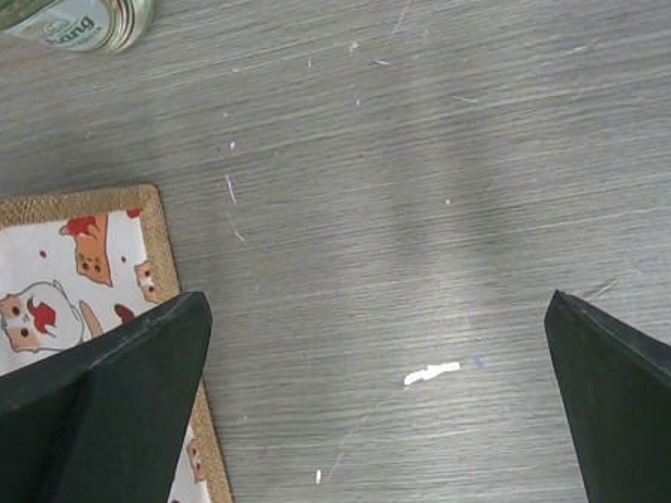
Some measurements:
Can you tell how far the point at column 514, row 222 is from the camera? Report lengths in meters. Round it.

0.29 m.

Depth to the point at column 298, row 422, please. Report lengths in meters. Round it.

0.34 m.

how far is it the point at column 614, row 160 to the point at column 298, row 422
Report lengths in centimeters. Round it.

22 cm.

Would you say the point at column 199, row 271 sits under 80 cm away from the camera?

Yes.

